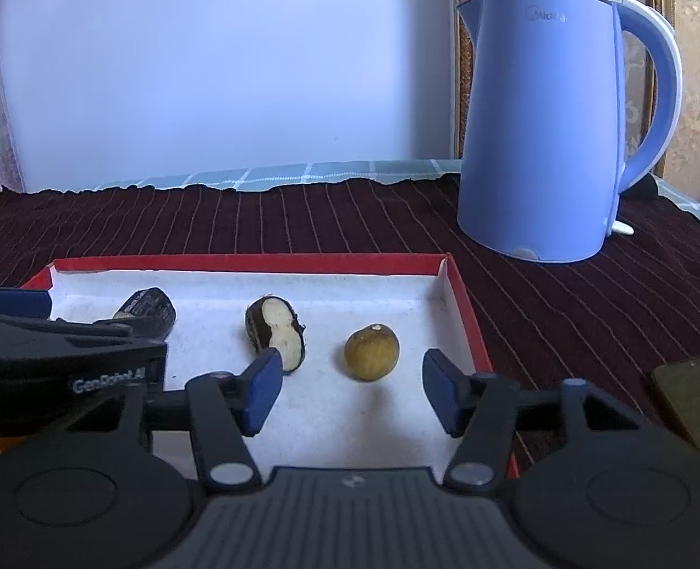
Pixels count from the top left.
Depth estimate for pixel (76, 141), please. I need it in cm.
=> 82.9 cm
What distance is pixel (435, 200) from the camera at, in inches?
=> 16.9 in
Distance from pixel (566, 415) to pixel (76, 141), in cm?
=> 112.8 cm
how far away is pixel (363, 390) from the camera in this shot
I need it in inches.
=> 8.2 in
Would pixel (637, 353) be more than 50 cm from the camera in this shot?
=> no
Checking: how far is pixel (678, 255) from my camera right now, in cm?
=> 30.0 cm
